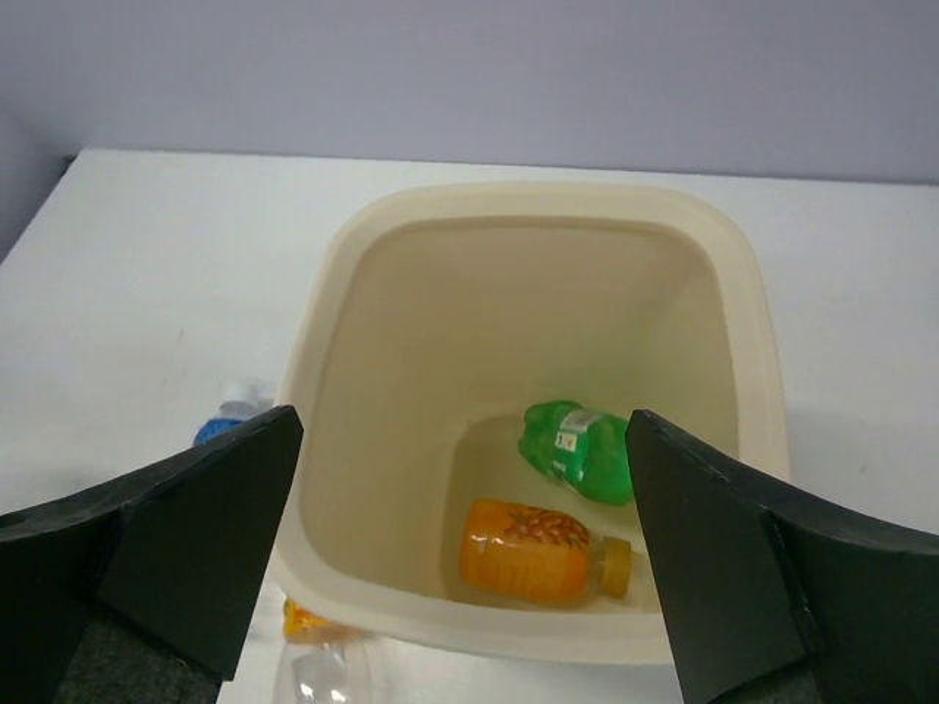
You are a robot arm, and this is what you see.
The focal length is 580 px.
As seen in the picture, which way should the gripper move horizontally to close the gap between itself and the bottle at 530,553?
right

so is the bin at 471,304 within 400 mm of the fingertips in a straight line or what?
yes

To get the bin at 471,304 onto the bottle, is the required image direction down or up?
down

